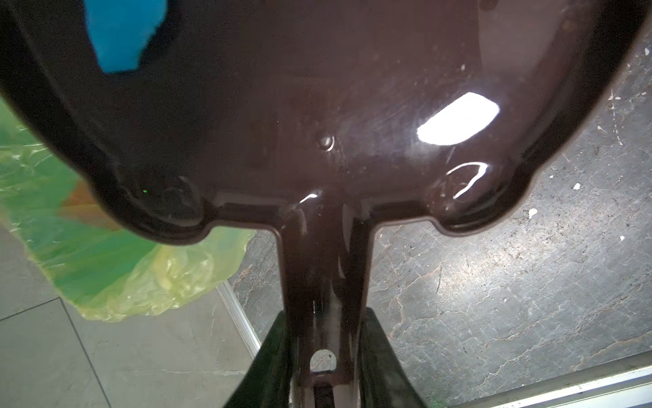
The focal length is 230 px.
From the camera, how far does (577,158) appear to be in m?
0.271

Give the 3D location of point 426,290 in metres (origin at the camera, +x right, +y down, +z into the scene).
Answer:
(0.148, 0.133, 0.338)

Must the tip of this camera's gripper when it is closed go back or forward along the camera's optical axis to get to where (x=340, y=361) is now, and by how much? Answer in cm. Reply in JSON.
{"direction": "back", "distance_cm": 3.0}

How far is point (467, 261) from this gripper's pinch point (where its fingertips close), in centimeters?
30.0

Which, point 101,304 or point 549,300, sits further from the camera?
point 549,300

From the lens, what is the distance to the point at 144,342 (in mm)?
370

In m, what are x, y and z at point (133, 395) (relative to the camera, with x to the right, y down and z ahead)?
(-0.280, 0.273, 0.331)

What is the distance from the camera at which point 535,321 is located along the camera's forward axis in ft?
0.986

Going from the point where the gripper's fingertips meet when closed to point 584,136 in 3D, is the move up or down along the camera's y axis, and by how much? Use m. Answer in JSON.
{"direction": "up", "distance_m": 0.114}

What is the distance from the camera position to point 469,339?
1.073 ft

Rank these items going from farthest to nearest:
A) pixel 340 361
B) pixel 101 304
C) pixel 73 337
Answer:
pixel 73 337 > pixel 101 304 > pixel 340 361

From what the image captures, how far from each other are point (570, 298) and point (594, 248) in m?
0.065

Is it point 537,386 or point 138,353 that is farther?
point 138,353

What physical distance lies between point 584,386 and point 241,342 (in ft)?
1.857

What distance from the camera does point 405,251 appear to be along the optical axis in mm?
341

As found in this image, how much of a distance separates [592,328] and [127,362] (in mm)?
637

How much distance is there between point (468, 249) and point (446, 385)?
201 mm

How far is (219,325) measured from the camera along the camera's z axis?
0.484 metres

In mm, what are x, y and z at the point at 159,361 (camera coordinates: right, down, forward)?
(-274, 257, 374)

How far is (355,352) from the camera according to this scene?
0.236 ft

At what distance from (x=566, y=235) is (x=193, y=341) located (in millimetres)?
605

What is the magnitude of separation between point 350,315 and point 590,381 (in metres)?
0.433

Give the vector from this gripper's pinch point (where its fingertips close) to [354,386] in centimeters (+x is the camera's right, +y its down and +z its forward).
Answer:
(0.8, -0.6, -3.7)

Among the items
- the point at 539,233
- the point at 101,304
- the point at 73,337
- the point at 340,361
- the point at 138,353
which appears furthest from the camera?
the point at 138,353

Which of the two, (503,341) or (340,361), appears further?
(503,341)

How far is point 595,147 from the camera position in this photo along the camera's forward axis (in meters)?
0.265

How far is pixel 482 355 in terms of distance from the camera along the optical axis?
0.324m
